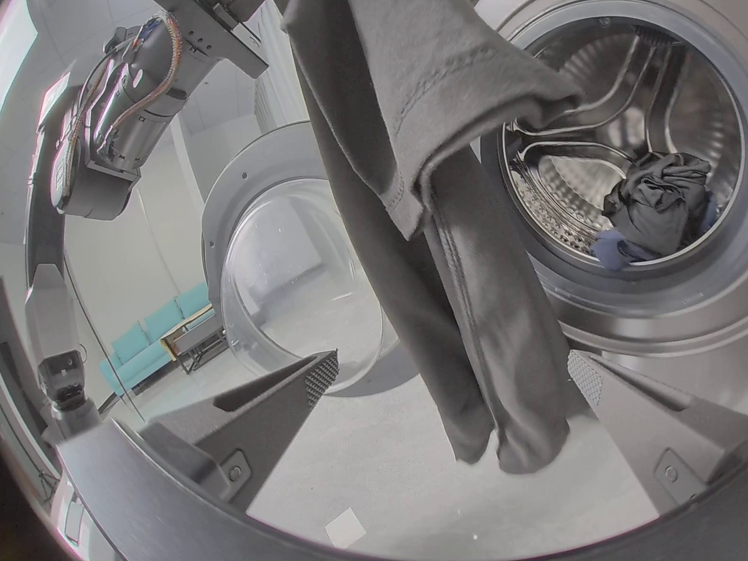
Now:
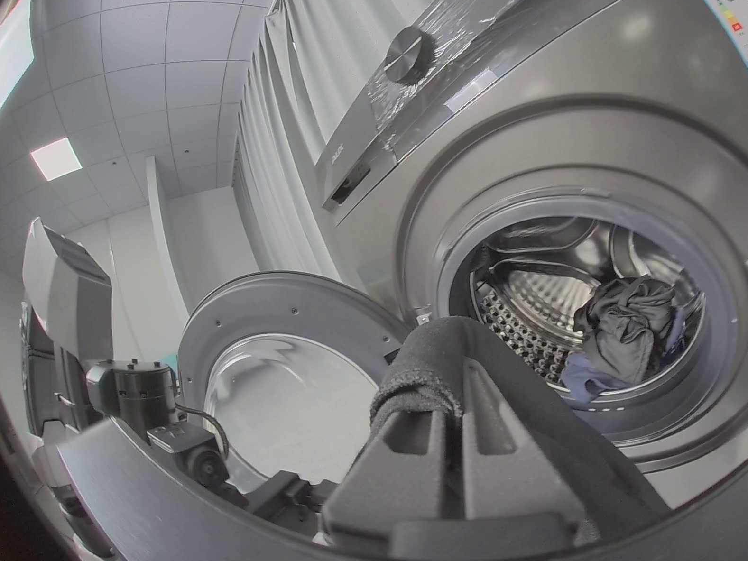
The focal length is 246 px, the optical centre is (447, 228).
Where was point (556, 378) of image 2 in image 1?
[583, 253]
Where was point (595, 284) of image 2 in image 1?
[629, 165]
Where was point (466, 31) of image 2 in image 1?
out of view
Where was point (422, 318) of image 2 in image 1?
hidden
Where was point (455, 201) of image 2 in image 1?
[491, 23]
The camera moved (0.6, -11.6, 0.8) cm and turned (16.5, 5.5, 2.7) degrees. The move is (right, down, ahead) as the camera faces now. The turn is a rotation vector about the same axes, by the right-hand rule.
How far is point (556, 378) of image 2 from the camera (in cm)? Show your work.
Match in image 1: (583, 253)
Lens distortion: too large to triangulate
Depth by eye: about 35.5 cm
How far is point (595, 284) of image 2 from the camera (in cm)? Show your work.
Match in image 1: (629, 165)
Lens distortion: too large to triangulate
Depth by eye: about 42.5 cm
